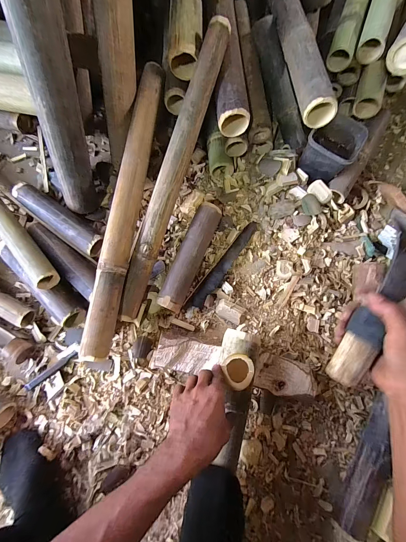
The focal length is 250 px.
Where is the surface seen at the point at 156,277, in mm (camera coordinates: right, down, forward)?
(-111, 15, 613)

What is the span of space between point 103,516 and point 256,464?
13.40 inches

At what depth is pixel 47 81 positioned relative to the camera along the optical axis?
435mm

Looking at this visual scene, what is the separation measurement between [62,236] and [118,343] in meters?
0.281

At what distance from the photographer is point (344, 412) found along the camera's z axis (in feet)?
1.766

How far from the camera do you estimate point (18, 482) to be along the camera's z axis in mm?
476

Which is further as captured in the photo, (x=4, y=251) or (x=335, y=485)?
(x=4, y=251)

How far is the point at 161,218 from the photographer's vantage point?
0.542 metres

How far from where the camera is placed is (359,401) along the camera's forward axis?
21.22 inches

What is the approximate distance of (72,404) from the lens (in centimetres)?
53.7

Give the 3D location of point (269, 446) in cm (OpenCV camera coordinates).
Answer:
(13.6, 35.9, 52.2)

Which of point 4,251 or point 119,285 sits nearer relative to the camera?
point 119,285

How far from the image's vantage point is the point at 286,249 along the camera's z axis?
0.622m

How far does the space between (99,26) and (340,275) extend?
2.349ft

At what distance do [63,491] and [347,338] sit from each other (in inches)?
23.48

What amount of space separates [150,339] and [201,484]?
0.275 metres

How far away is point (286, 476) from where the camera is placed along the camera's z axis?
0.508 metres

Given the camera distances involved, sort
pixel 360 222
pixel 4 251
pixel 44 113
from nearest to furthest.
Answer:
pixel 44 113 < pixel 4 251 < pixel 360 222

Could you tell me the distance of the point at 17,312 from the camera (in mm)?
566

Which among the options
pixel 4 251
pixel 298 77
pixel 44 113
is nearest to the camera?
pixel 44 113

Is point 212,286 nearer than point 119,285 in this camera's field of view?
No

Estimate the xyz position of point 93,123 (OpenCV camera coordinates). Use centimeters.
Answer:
(-31.9, -43.1, 74.3)

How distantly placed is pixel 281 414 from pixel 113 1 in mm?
851
